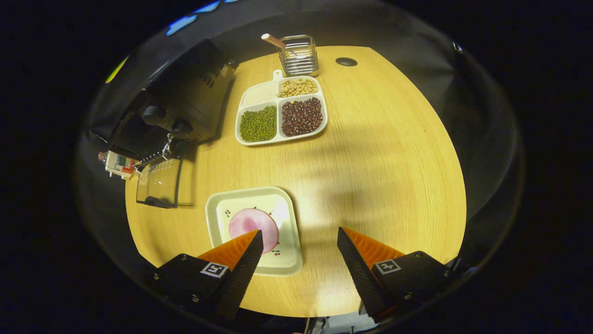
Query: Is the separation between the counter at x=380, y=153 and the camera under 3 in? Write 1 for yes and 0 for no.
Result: 0
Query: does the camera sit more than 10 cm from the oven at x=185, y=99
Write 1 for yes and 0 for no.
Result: 1
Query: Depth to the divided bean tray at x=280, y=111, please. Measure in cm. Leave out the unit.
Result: 22.9
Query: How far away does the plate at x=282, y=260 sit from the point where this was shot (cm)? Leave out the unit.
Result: 18.6
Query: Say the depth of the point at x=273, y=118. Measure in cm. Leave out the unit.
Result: 22.8
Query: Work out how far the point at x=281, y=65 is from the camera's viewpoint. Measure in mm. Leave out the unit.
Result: 288
